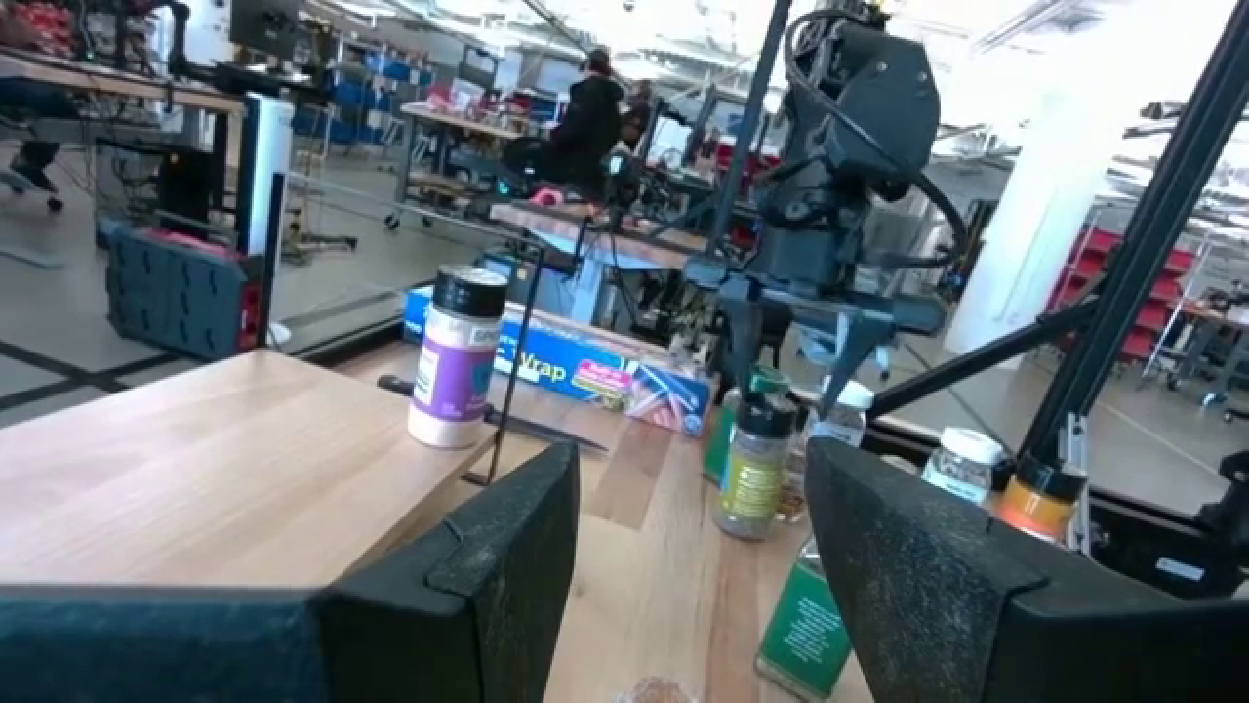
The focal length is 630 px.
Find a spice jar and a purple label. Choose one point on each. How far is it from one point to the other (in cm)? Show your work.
Spice jar: pixel (961, 465), depth ≈ 49.6 cm
Purple label: pixel (453, 370), depth ≈ 38.9 cm
Difference across the image ≈ 37.8 cm
Depth difference = 49.6 − 38.9 = 10.7 cm
Total distance = √(difference across the image² + depth difference²) = √(37.8² + 10.7²) = 39.3 cm
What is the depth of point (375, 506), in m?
0.329
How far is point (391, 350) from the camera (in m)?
0.656
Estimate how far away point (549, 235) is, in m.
2.156
